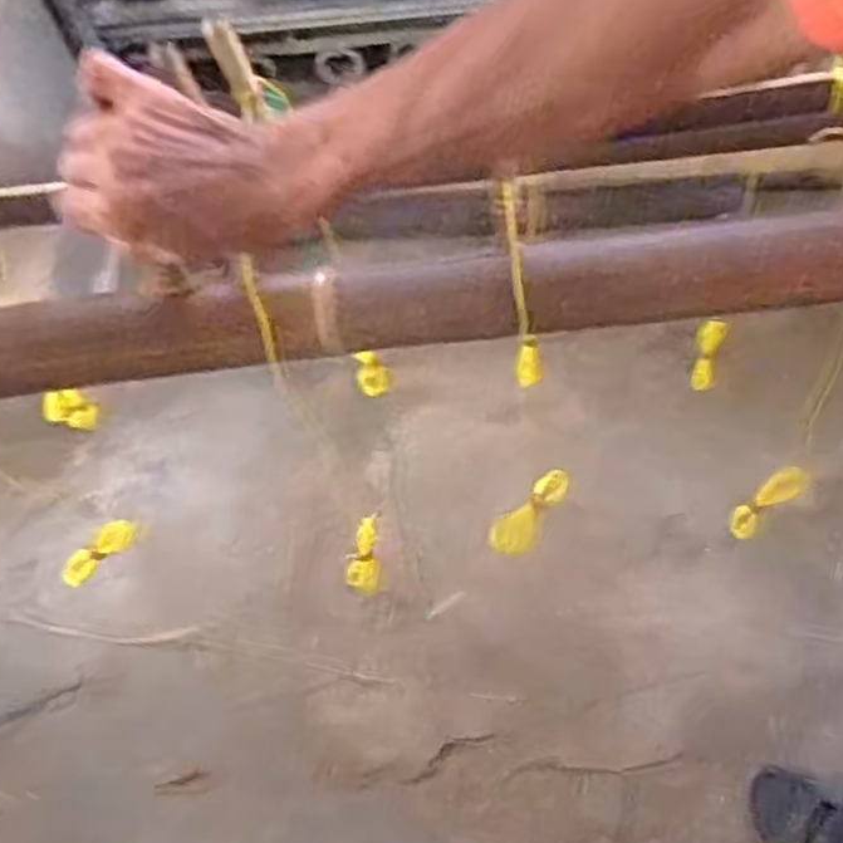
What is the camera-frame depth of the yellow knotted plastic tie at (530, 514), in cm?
69.3
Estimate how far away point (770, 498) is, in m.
0.705
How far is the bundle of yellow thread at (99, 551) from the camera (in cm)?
68.9
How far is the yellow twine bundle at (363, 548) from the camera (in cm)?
74.5
